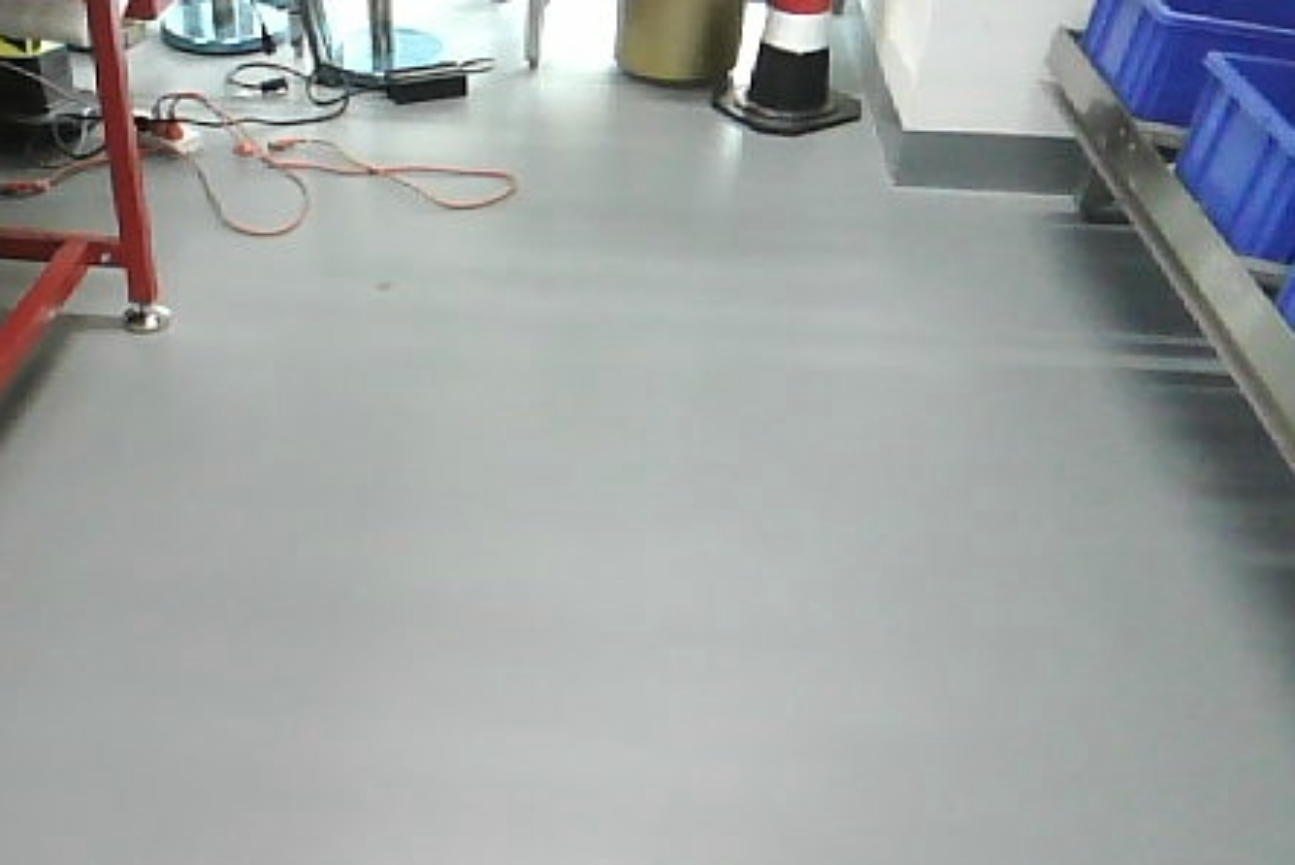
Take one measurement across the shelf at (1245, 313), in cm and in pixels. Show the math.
Physical size ≈ 9.8 cm
Edge pixels: (1204, 340), (1270, 297)
Apparent size = √((1270 − 1204)² + (340 − 297)²) = 79 px
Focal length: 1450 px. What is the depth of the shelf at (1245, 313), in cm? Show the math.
Depth = focal length × physical size ÷ apparent size = 1450 × 9.8 ÷ 79 = 179.9 cm
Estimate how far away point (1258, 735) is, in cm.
164.1
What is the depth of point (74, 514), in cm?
197.3
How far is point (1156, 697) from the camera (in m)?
1.69
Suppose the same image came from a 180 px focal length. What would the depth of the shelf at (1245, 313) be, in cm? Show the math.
Depth = focal length × physical size ÷ apparent size = 180 × 9.8 ÷ 79 = 22.3 cm
